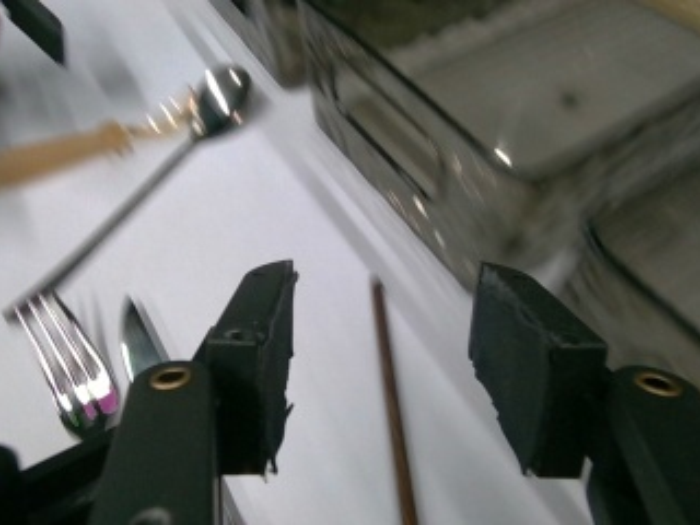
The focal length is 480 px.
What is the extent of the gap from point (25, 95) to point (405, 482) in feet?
1.117

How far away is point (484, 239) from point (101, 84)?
28.0cm

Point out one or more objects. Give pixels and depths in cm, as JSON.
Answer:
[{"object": "chopstick", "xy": [392, 403], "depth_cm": 18.2}]

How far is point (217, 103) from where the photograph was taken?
27.0 centimetres

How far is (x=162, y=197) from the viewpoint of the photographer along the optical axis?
0.251 m

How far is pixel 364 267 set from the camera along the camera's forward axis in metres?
0.218

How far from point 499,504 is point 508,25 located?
0.290 metres

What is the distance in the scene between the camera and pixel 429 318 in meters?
0.203

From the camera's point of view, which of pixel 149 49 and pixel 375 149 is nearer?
pixel 375 149

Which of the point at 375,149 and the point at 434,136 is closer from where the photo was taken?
the point at 434,136

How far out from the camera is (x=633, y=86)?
276mm

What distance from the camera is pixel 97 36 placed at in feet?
1.151

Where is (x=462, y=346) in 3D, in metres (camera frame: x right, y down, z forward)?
(0.046, 0.034, 0.195)

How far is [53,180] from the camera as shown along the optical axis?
26.5 cm

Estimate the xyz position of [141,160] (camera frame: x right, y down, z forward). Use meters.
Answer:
(-0.120, -0.058, 0.269)

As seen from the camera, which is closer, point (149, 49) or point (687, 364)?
point (687, 364)

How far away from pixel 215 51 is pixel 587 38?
246 mm

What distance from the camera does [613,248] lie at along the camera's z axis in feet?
0.701
